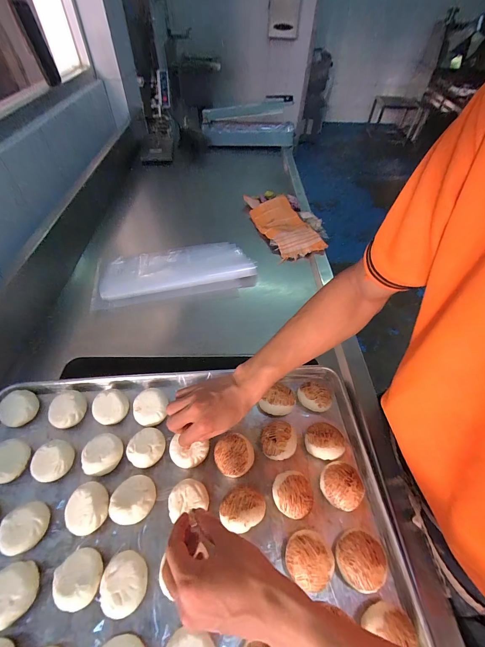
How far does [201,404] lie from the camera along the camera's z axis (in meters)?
0.369

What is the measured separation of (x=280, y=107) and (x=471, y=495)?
68.55 inches

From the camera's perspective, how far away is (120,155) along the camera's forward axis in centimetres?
103.7

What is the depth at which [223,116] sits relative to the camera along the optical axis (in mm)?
1313

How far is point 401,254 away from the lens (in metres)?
0.296

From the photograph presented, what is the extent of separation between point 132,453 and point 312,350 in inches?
12.19

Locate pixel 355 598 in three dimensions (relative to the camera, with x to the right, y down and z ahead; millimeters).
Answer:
(142, 345, 345)

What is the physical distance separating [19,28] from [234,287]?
2.840 ft

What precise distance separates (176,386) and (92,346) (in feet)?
0.670

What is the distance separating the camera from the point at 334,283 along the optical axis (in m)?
0.397

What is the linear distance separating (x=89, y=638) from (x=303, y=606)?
273 mm

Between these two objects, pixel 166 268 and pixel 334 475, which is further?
pixel 166 268

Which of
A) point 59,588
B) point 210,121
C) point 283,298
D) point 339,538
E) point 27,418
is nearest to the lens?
point 59,588

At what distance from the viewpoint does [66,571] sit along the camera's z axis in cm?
32.6

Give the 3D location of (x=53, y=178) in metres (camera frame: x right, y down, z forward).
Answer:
(-0.613, -0.471, 0.890)

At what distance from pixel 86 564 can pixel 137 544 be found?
2.32 inches

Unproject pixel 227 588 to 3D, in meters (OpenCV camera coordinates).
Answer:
(-0.013, 0.230, 0.239)

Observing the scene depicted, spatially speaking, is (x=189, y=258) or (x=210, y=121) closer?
(x=189, y=258)

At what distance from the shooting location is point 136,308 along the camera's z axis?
62.5 cm

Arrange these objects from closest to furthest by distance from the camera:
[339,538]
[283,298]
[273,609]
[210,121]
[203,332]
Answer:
[273,609] < [339,538] < [203,332] < [283,298] < [210,121]

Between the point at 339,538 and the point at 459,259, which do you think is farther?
the point at 339,538

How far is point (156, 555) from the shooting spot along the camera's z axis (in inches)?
14.07

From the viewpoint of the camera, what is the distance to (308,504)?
377 mm
